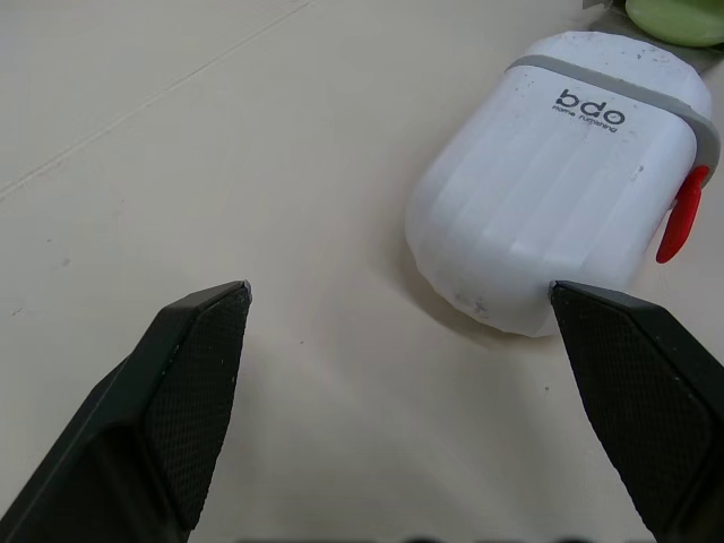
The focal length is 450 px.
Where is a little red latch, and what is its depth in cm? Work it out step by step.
Location: (680, 214)
Edges: (667, 262), (699, 167)
Apparent size = √((699 - 667)² + (262 - 167)²) = 100 px
Physical size ≈ 3.1 cm
Distance from the camera = focal length × physical size / apparent size = 450 × 3.1 / 100 = 13.9 cm
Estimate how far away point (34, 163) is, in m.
0.175
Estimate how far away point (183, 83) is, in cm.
20.3
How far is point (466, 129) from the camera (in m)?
0.135
